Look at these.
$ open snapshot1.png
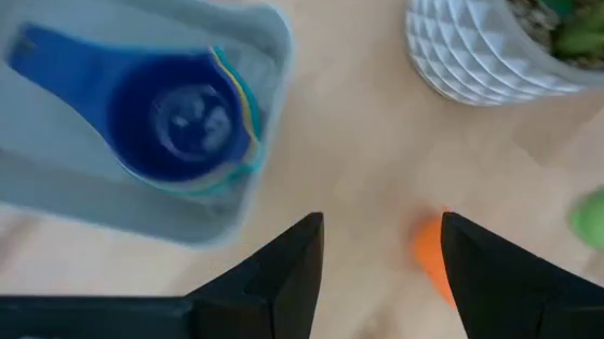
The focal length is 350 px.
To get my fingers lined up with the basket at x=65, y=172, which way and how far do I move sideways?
0.204 metres left
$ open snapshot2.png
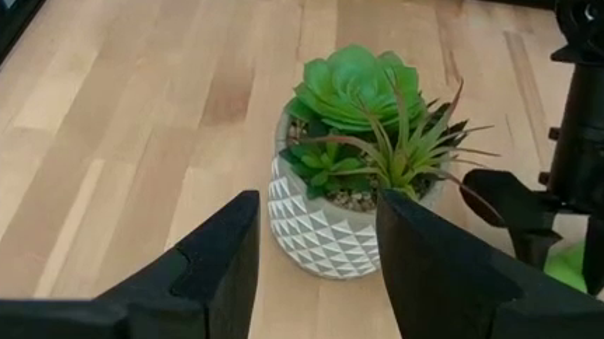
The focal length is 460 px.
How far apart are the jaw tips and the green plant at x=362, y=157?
0.202 metres
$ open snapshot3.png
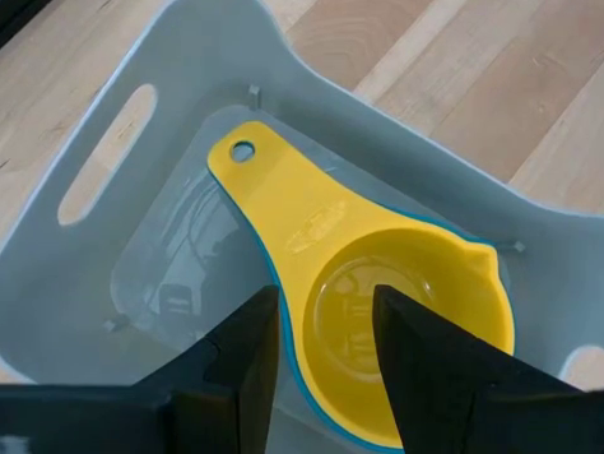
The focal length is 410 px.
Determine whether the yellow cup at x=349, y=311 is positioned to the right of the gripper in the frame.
Yes
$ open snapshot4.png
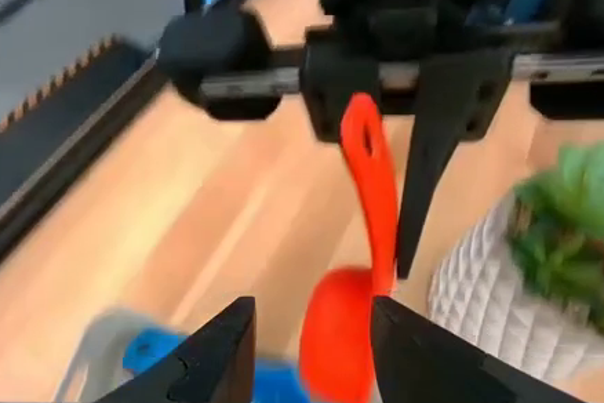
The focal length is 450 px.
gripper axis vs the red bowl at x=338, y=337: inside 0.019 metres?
No
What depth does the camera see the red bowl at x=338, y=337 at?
0.174 metres
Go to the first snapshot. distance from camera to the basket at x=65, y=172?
0.236 metres
